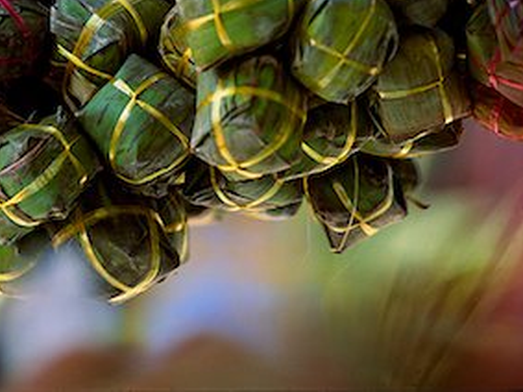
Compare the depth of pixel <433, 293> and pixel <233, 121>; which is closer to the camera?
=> Pixel <233, 121>
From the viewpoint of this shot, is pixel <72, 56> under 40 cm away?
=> No
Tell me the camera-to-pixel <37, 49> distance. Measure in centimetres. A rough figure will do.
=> 60 cm
